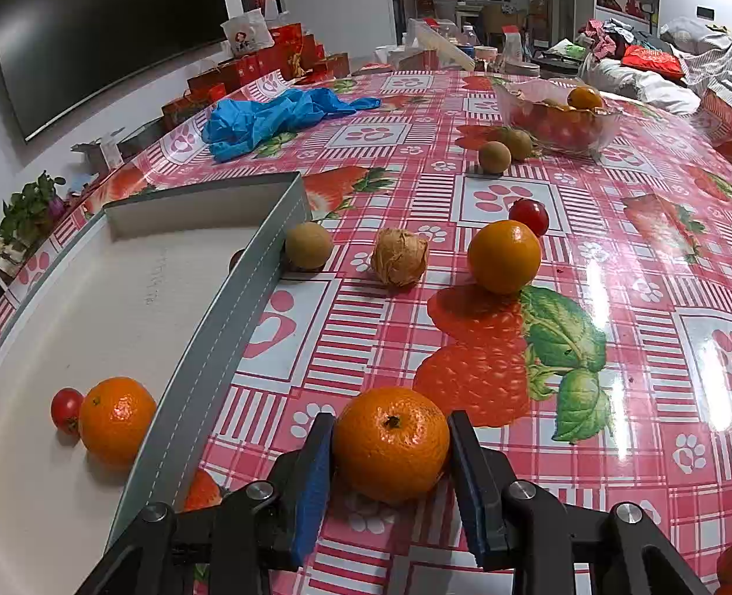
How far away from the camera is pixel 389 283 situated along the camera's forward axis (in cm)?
17.4

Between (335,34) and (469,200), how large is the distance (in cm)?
463.8

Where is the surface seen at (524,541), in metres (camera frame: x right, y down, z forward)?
(0.033, 0.050, 0.057)

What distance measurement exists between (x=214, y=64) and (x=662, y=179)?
295.3cm

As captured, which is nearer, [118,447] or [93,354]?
[118,447]

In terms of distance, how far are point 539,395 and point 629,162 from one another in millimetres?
285

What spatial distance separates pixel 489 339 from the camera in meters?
0.15

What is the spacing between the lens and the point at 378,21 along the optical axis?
3454 millimetres

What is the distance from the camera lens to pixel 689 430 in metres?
0.10

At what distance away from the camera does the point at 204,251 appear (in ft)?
0.74

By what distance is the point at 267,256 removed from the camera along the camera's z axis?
0.18m

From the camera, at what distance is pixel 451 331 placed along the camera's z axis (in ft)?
0.51

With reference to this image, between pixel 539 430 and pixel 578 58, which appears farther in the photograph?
pixel 578 58

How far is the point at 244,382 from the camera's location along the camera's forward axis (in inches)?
6.01

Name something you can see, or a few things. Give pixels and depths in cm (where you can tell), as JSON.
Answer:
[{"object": "mandarin", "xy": [391, 443], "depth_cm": 9.4}, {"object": "brown round fruit", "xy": [308, 245], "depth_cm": 18.6}, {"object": "grey tray", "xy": [250, 304], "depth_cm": 16.8}, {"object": "cherry tomato", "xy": [66, 408]}, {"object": "red tomato", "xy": [528, 217]}]

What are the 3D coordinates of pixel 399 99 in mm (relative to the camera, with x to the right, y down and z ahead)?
(40, -270, 435)

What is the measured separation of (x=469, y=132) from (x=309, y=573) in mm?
360

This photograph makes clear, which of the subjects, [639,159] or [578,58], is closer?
[639,159]
